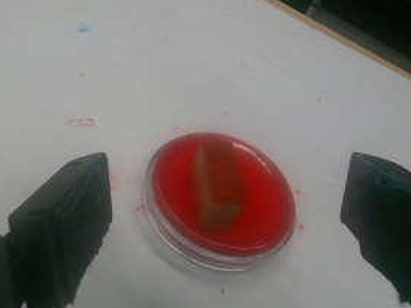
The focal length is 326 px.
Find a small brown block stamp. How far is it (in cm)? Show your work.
Pixel: (218, 181)
Edges: (220, 141), (220, 229)
Span in the image = 229 - 141 = 88 px
Real span: about 4.0 cm
Depth = focal length * real span / span in the image = 326 * 4.0 / 88 = 14.8 cm
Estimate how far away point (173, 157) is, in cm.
16.9
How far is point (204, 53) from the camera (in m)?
0.28
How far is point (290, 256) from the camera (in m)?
0.17
